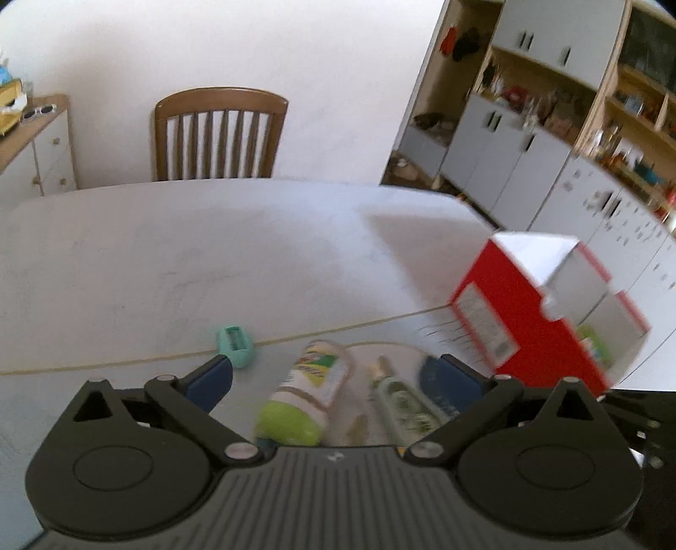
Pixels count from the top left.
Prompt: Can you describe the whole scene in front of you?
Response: I'm looking across a white table holding a small teal object, a container with a green cap, a green bottle or tube lying down and an open red and white box. A wooden chair stands on the far side against a white wall, with white cabinets and cluttered shelves to the right. My dark gripper is in the foreground.

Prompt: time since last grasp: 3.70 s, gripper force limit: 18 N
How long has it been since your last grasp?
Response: It has been 3.70 s since my last grasp.

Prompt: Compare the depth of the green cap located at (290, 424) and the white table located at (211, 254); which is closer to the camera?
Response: green cap

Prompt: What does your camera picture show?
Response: It shows a white table with a few small items and an open red box on it, seen past my black gripper, with a wooden chair and white cabinets behind.

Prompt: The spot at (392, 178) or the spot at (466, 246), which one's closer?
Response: spot at (466, 246)

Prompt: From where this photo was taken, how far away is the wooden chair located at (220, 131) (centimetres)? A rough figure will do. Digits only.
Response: 91

